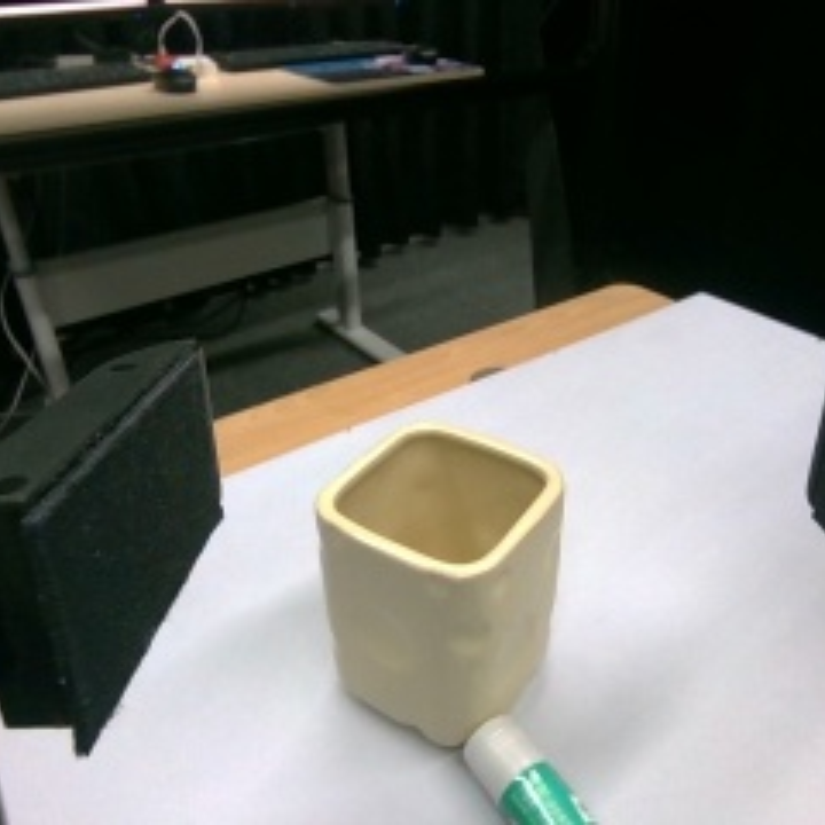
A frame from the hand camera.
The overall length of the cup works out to 13.4 cm.
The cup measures 9.5 cm across.
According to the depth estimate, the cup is 26.1 cm from the camera.
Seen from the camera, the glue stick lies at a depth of 28.0 cm.
